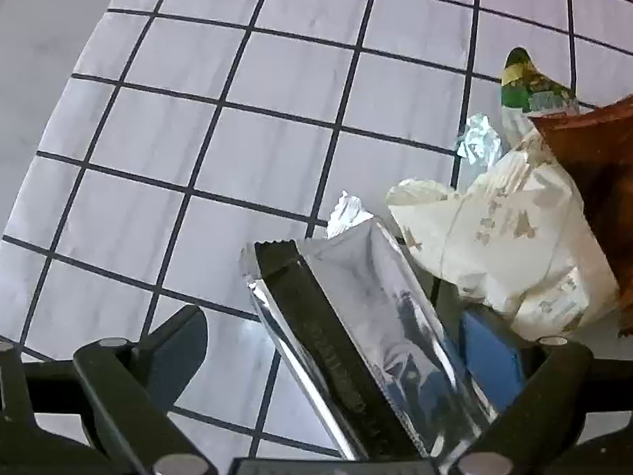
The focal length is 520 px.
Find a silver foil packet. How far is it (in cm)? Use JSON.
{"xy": [345, 308], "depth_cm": 13.8}
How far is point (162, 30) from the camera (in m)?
0.214
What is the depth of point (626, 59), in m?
0.213
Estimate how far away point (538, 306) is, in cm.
13.6
